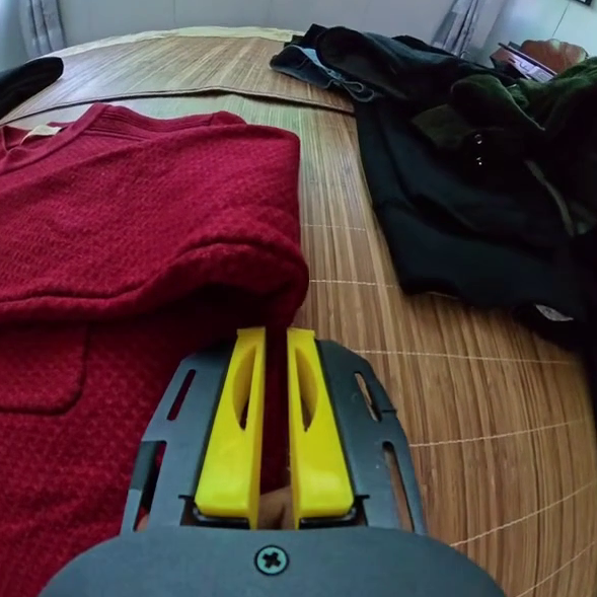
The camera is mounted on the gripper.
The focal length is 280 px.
<question>How far back from the lens is the spot at pixel (444, 382)? Round it.</question>
<answer>0.19 m</answer>
<question>How far back from the lens is the sweater at (45, 279)? Round it.</question>
<answer>0.15 m</answer>
<question>How far back from the lens is the spot at pixel (352, 231)? Round it.</question>
<answer>0.26 m</answer>
<question>How far back from the lens is the spot at pixel (454, 316)? Round it.</question>
<answer>0.23 m</answer>
<question>How far back from the lens is the spot at pixel (225, 471)? Round it.</question>
<answer>0.06 m</answer>
<question>How far back from the lens is the spot at pixel (106, 339)? Round it.</question>
<answer>0.15 m</answer>
